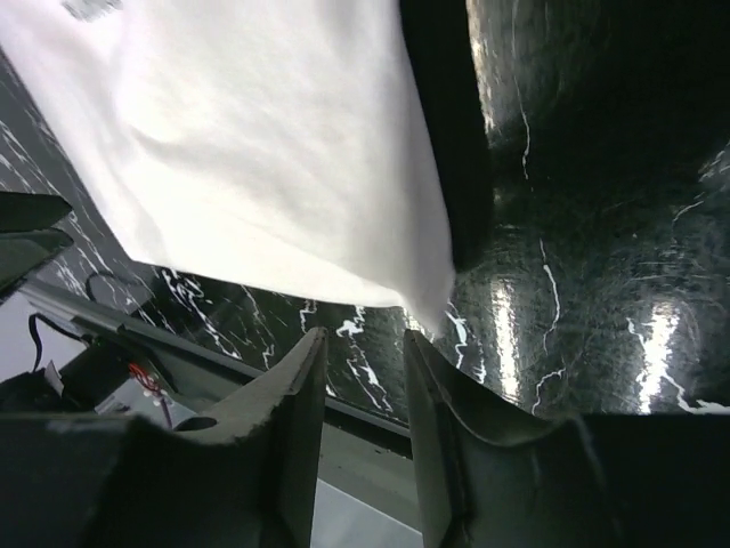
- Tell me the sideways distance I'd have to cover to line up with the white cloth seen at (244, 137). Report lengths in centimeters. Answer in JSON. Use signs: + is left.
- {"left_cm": 3.7}
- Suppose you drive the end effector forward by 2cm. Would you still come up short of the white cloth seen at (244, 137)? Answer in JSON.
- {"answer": true}
